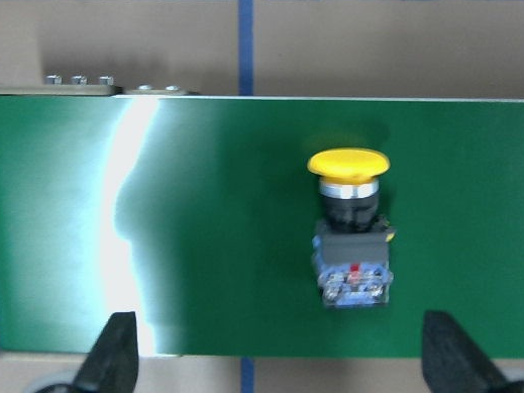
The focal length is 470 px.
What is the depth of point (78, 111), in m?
0.254
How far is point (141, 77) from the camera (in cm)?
32.0
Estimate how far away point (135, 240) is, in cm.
26.5
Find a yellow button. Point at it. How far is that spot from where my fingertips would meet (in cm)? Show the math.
Where the fingertips would meet: pixel (284, 320), depth ≈ 16.0 cm
Yellow button: pixel (351, 165), depth ≈ 24.2 cm
Ahead = object depth - fingertip depth = 24.2 - 16.0 = 8.2 cm
Right of the fingertips ≈ 4.1 cm
Down from the fingertips ≈ -5.1 cm
Distance = √(ahead² + right² + down²) = √(8.2² + 4.1² + (-5.1)²) = 10.5 cm
